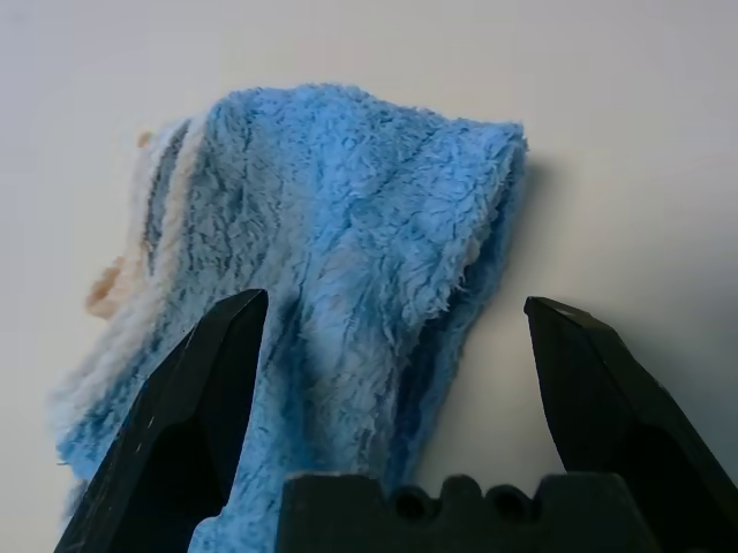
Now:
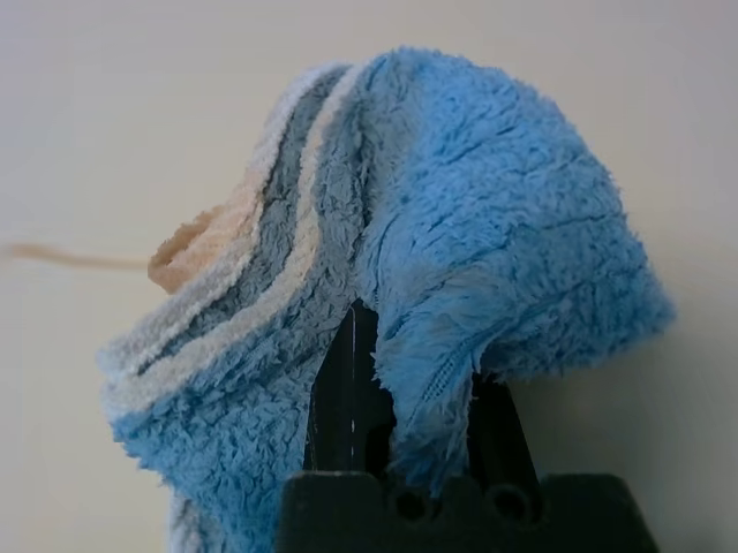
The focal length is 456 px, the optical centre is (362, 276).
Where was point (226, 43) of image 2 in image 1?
out of view
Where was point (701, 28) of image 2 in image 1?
out of view
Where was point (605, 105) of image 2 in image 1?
out of view
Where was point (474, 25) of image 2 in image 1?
out of view
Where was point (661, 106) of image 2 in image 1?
out of view
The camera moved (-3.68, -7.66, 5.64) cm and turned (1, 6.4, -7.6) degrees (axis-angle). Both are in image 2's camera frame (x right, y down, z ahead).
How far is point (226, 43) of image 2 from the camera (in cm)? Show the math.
Same point in image 1: out of view, so can't triangulate
Depth ~ 17.9 cm
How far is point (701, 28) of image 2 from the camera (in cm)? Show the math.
Same point in image 1: out of view, so can't triangulate
Depth ~ 14.3 cm
